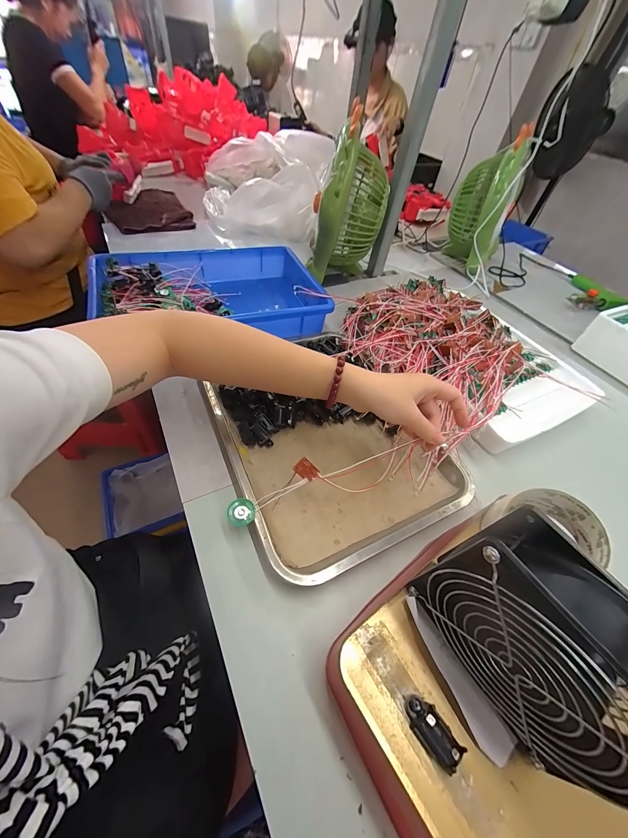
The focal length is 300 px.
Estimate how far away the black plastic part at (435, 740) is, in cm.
18.3
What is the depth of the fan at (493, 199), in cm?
75.6
